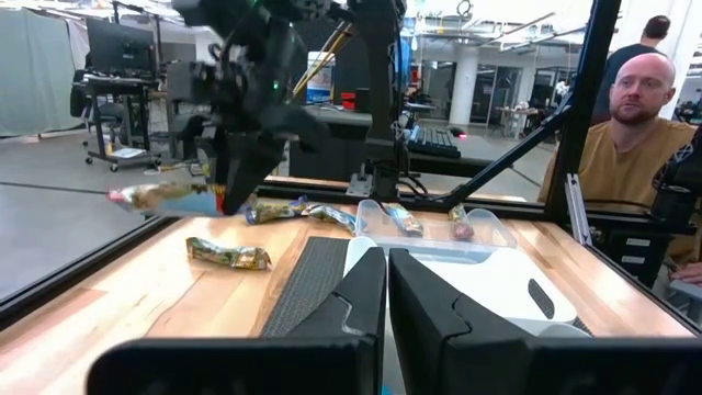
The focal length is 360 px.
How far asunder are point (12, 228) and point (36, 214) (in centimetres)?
23.2

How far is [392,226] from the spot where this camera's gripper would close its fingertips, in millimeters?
539

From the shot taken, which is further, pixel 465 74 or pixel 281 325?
pixel 465 74

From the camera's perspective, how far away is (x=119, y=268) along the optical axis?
46.3cm

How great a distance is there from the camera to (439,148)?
1006 mm

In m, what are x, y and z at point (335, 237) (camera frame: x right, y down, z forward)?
(-0.032, 0.060, 0.590)

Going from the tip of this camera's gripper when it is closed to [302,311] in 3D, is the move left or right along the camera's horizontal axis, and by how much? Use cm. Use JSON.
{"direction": "left", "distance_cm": 6.9}

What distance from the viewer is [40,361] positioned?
315 millimetres

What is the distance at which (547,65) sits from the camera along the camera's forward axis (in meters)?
4.052

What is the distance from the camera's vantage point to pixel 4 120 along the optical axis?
3751mm

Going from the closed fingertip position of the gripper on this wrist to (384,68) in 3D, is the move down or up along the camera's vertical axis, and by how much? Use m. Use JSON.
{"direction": "up", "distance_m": 0.255}

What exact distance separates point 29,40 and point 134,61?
45.29 inches

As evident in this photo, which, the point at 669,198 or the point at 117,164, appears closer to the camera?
the point at 669,198

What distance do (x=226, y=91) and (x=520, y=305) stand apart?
1.143ft

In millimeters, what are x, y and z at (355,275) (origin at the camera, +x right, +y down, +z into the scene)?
(0, 18, 84)

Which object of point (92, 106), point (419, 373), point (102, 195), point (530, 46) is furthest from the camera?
point (530, 46)

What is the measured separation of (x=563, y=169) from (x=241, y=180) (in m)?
0.643

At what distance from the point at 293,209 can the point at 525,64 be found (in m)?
4.307

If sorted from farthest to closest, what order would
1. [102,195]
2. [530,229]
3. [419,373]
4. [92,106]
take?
[92,106] > [102,195] > [530,229] > [419,373]

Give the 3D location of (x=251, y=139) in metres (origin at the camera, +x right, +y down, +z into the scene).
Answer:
(-0.100, -0.059, 0.345)

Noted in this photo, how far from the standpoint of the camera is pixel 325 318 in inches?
2.51

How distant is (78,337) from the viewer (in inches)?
13.57

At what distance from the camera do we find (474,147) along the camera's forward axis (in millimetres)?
1165

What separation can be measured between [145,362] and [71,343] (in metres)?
0.410

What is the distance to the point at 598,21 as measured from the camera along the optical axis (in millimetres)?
621

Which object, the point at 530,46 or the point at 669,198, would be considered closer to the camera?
the point at 669,198

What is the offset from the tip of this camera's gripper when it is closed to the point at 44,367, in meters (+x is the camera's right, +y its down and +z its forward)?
(-0.284, 0.127, 0.201)
